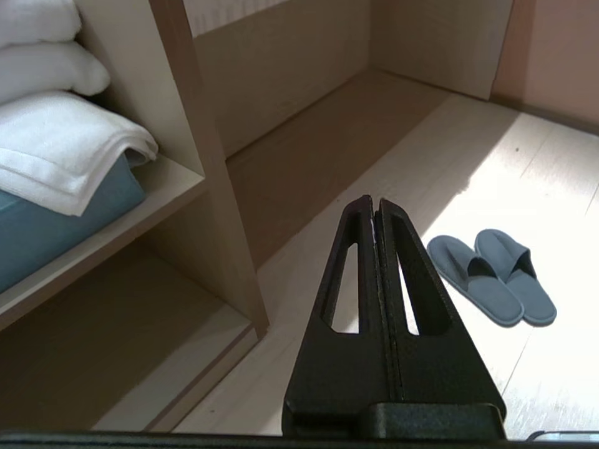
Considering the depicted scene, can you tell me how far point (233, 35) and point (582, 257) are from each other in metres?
1.065

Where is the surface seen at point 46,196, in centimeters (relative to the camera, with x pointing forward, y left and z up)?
(43.1, 25.3, 2.8)

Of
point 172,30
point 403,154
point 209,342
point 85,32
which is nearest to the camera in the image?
point 172,30

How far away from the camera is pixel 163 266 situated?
919 mm

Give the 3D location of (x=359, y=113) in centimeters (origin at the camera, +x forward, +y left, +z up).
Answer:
(143.9, -21.5, 39.7)

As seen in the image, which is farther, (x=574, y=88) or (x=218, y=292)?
(x=574, y=88)

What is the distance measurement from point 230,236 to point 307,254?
0.382 m

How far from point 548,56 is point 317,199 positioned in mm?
879

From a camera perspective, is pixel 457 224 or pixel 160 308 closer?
pixel 160 308

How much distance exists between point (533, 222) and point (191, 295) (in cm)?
86.3

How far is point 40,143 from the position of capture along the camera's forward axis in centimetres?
44.2

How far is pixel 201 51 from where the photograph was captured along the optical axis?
1.065m

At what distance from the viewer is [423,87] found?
5.040 feet

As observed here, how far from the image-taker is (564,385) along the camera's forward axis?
0.716 m

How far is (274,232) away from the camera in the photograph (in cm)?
106.5

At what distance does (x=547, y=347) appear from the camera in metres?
0.773

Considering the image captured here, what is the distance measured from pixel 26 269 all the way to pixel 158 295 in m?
0.422

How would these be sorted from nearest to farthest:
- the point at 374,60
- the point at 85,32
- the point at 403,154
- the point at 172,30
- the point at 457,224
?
the point at 172,30
the point at 85,32
the point at 457,224
the point at 403,154
the point at 374,60

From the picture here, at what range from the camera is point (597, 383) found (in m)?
0.708

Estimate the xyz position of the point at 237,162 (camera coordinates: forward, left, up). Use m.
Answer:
(1.288, 0.189, 0.193)

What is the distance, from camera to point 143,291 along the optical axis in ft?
2.857

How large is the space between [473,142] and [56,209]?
118.9cm
